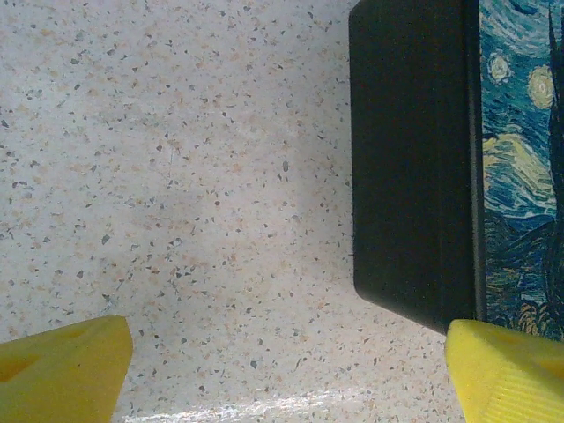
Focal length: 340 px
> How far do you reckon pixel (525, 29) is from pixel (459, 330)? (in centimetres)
Around 11.2 centimetres, point to point.
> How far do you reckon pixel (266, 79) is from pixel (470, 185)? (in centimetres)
Around 11.5 centimetres, point to point.
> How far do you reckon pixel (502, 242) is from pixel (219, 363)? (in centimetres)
Around 13.8 centimetres, point to point.
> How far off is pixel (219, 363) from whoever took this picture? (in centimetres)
Pixel (219, 363) sits about 17.3 centimetres away.
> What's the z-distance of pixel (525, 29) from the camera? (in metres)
0.123 metres or so.
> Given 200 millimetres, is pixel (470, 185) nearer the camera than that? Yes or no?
yes
